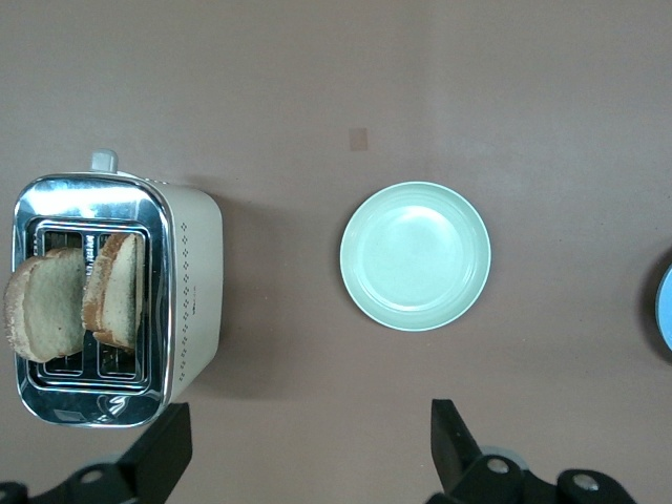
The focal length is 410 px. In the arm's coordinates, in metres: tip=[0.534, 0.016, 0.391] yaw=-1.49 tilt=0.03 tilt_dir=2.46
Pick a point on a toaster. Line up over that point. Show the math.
Toaster: at (103, 385)
Going straight down, the gripper lands at: (337, 270)
Error right in the image ≈ -0.226 m
Error up in the image ≈ -0.083 m
Image right, in the arm's axes = (cos(yaw), sin(yaw)) = (cos(-1.49), sin(-1.49)) = (0.081, -0.997)
Image up, in the arm's axes = (-sin(yaw), cos(yaw)) = (0.997, 0.081)
Move = error right * image right + error up * image up = -0.226 * (0.081, -0.997) + (-0.083) * (0.997, 0.081) = (-0.101, 0.219) m
Target = tip + move = (0.534, 0.016) + (-0.101, 0.219) = (0.433, 0.235) m
Distance to move = sqrt((-0.101)^2 + 0.219^2) = 0.241 m
Lined up already (within 0.02 m)? 0.241 >= 0.02, so no
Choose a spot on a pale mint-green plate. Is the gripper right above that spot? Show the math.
Pale mint-green plate: at (416, 242)
Going straight down, the gripper lands at: (337, 270)
Error right in the image ≈ 0.108 m
Error up in the image ≈ 0.037 m
Image right, in the arm's axes = (cos(yaw), sin(yaw)) = (cos(-1.49), sin(-1.49)) = (0.081, -0.997)
Image up, in the arm's axes = (-sin(yaw), cos(yaw)) = (0.997, 0.081)
Move = error right * image right + error up * image up = 0.108 * (0.081, -0.997) + 0.037 * (0.997, 0.081) = (0.046, -0.105) m
Target = tip + move = (0.534, 0.016) + (0.046, -0.105) = (0.580, -0.089) m
Distance to move = sqrt(0.046^2 + (-0.105)^2) = 0.115 m
Lined up (within 0.02 m)? 0.115 >= 0.02, so no
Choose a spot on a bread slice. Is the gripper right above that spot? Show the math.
Bread slice: at (45, 288)
Going straight down, the gripper lands at: (337, 270)
Error right in the image ≈ -0.255 m
Error up in the image ≈ 0.019 m, ignoring height (the point only appears below the landing spot because of the viewpoint)
Image right, in the arm's axes = (cos(yaw), sin(yaw)) = (cos(-1.49), sin(-1.49)) = (0.081, -0.997)
Image up, in the arm's axes = (-sin(yaw), cos(yaw)) = (0.997, 0.081)
Move = error right * image right + error up * image up = -0.255 * (0.081, -0.997) + 0.019 * (0.997, 0.081) = (-0.002, 0.256) m
Target = tip + move = (0.534, 0.016) + (-0.002, 0.256) = (0.532, 0.272) m
Distance to move = sqrt((-0.002)^2 + 0.256^2) = 0.256 m
Lined up (within 0.02 m)? 0.256 >= 0.02, so no
